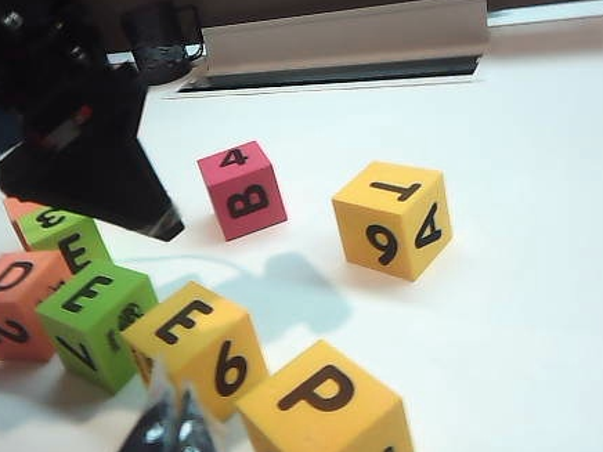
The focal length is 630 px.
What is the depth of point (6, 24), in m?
0.222
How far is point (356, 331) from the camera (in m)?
0.359
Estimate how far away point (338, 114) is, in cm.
62.8
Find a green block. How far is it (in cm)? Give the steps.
Position in the image: (85, 317)
Opposite edges: (75, 372), (111, 263)
Apparent span = √((111 - 75)² + (372 - 263)²) = 115 px
True span ≈ 6.7 cm
Depth = focal length × true span / apparent span = 630 × 6.7 / 115 = 36.7 cm
